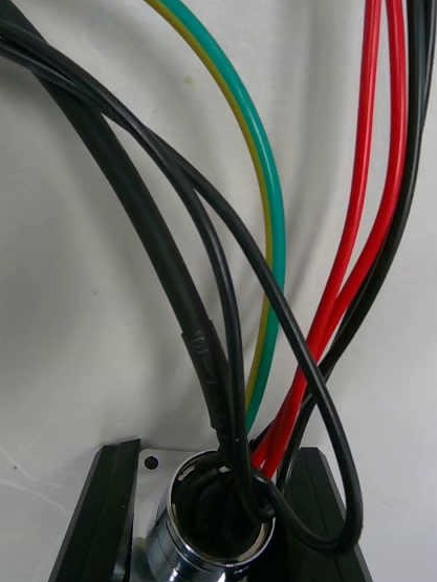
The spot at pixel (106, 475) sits 9.0 cm from the camera.
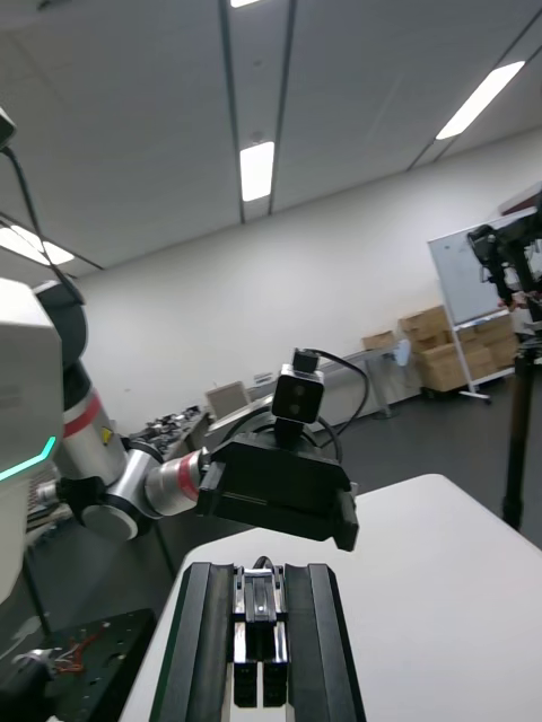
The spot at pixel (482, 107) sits 420.4 cm from the camera.
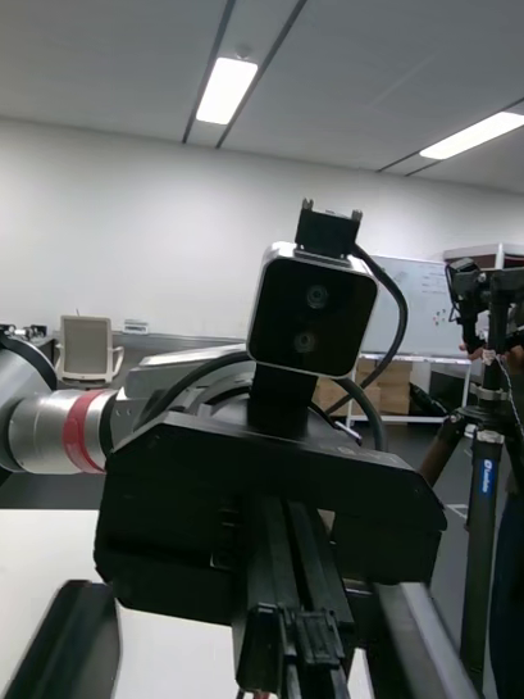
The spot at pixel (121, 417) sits 37.7 cm from the camera.
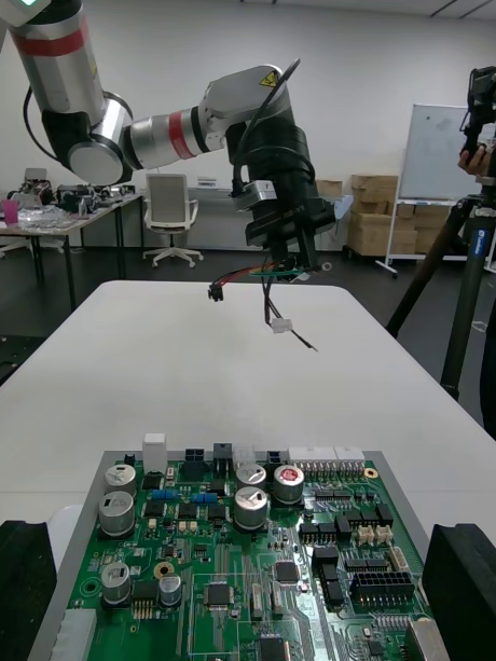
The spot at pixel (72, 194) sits 287.7 cm from the camera.
